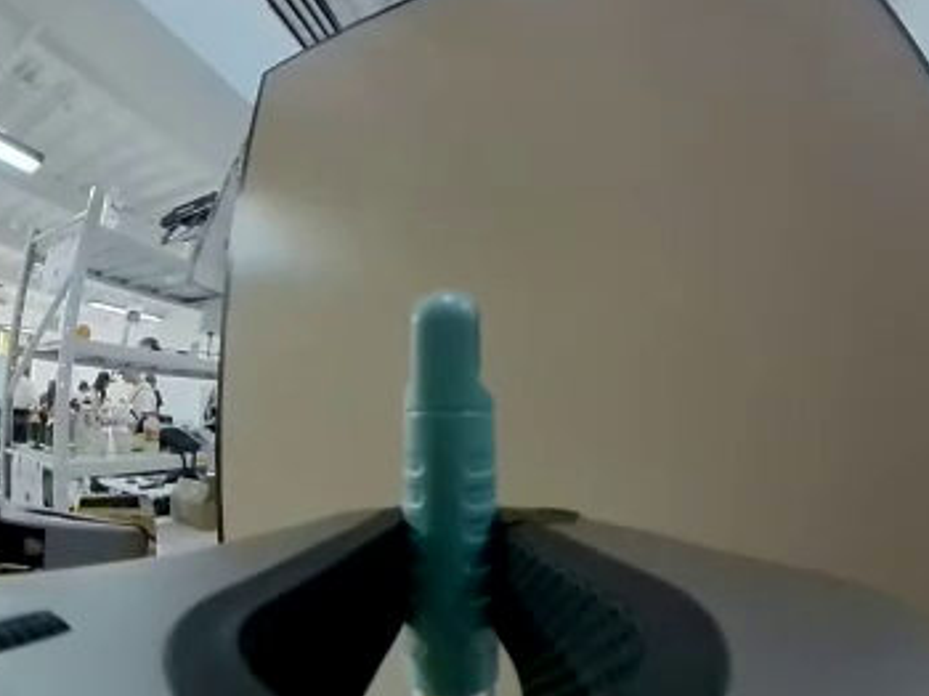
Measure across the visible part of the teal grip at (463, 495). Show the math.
Actual span ≈ 2.3 cm
Edges: (404, 495), (495, 495)
Span in the image = 495 - 404 = 91 px
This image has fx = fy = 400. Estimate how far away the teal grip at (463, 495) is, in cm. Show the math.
Depth = focal length * actual span / span in the image = 400 * 2.3 / 91 = 10.1 cm
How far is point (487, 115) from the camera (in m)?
0.406
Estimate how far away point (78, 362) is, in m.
1.263
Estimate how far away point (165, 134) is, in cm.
164.4
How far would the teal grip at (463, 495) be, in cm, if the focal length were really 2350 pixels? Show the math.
Depth = focal length * actual span / span in the image = 2350 * 2.3 / 91 = 59.4 cm
